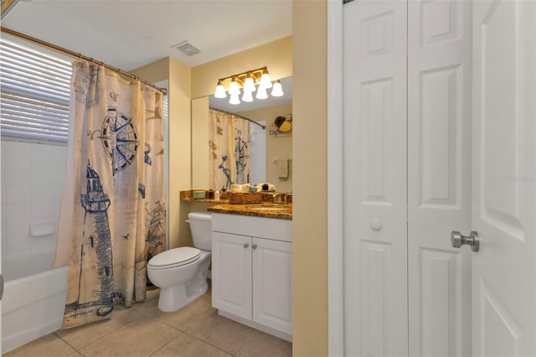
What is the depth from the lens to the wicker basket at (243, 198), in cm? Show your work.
Edge pixels: (228, 198), (262, 198)
Physical size across the view ≈ 29.4 cm
Size in the image = 262 - 228 = 34 px
Focal length ≈ 240 px
Depth = focal length × physical size / size in the image = 240 × 29.4 / 34 = 207.5 cm
